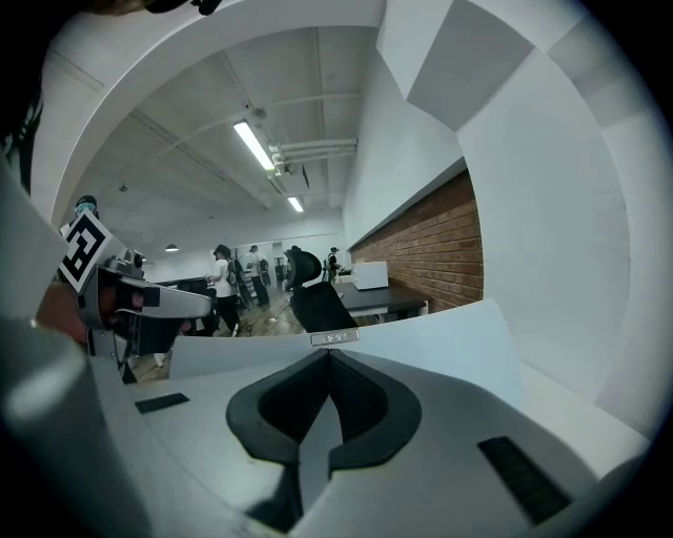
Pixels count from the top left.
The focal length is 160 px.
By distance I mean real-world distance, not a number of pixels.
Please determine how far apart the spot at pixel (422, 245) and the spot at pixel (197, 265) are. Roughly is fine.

6.3 m

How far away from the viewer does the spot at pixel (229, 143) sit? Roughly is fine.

2.0 m

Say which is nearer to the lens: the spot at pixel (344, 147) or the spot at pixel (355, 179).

the spot at pixel (344, 147)

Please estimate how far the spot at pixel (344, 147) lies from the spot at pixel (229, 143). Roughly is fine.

2.0 m

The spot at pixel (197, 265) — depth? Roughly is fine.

4.4 m

